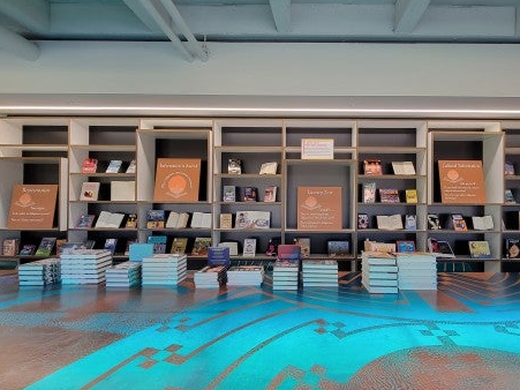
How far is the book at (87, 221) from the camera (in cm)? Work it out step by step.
Opposite edges: (77, 221), (94, 221)
Physical size ~ 24.9 cm
Size in pixels = 94 - 77 = 17 px
Focal length ~ 320 px
Depth = focal length * physical size / size in pixels = 320 * 24.9 / 17 = 468.7 cm
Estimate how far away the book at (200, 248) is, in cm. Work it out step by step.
Opposite edges: (193, 245), (211, 245)
Physical size ~ 25.9 cm
Size in pixels = 211 - 193 = 18 px
Depth = focal length * physical size / size in pixels = 320 * 25.9 / 18 = 460.4 cm
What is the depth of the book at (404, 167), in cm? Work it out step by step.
Opposite edges: (392, 168), (414, 168)
Physical size ~ 33.1 cm
Size in pixels = 414 - 392 = 22 px
Depth = focal length * physical size / size in pixels = 320 * 33.1 / 22 = 481.5 cm
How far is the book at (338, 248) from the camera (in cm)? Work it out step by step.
Opposite edges: (327, 248), (350, 248)
Physical size ~ 32.4 cm
Size in pixels = 350 - 327 = 23 px
Depth = focal length * physical size / size in pixels = 320 * 32.4 / 23 = 450.8 cm
